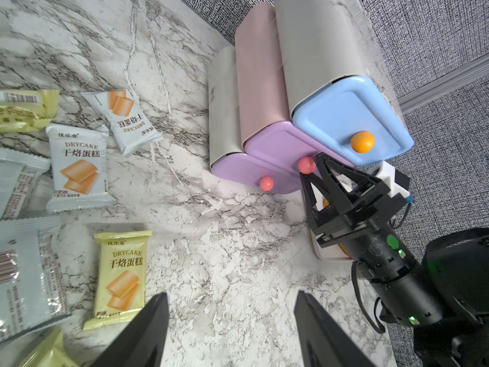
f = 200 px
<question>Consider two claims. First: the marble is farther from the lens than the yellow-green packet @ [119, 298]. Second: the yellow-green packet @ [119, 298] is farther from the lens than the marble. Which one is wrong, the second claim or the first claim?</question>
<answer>the second claim</answer>
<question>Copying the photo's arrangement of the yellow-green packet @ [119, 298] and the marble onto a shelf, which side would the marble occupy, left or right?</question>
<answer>right</answer>
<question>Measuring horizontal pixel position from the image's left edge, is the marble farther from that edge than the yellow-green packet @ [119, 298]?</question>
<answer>yes</answer>
